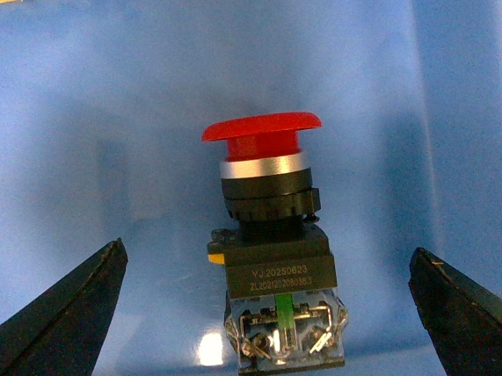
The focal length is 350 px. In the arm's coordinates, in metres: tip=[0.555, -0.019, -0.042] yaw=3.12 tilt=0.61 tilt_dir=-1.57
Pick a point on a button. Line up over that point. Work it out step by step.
Button: at (270, 243)
Going straight down, the gripper lands at: (261, 244)
Error right in the picture ≈ 0.002 m
Error up in the picture ≈ 0.000 m
Picture right, in the arm's axes = (cos(yaw), sin(yaw)) = (cos(3.12), sin(3.12)) = (-1.000, 0.022)
Picture up, in the arm's axes = (-sin(yaw), cos(yaw)) = (-0.022, -1.000)
Move = error right × picture right + error up × picture up = 0.002 × (-1.000, 0.022) + 0.000 × (-0.022, -1.000) = (-0.002, 0.000) m
New position = tip + move = (0.555, -0.019) + (-0.002, 0.000) = (0.553, -0.019) m
Length of the move = √((-0.002)² + 0.000²) = 0.002 m
Lined up already (within 0.02 m)? 0.002 < 0.02, so yes
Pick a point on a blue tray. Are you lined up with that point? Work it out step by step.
Blue tray: at (82, 131)
Going straight down, the gripper lands at: (261, 244)
Error right in the picture ≈ -0.068 m
Error up in the picture ≈ 0.038 m
Picture right, in the arm's axes = (cos(yaw), sin(yaw)) = (cos(3.12), sin(3.12)) = (-1.000, 0.022)
Picture up, in the arm's axes = (-sin(yaw), cos(yaw)) = (-0.022, -1.000)
Move = error right × picture right + error up × picture up = -0.068 × (-1.000, 0.022) + 0.038 × (-0.022, -1.000) = (0.067, -0.039) m
New position = tip + move = (0.555, -0.019) + (0.067, -0.039) = (0.622, -0.058) m
Length of the move = √(0.067² + (-0.039)²) = 0.078 m
Lined up (within 0.02 m)? 0.078 ≥ 0.02, so no
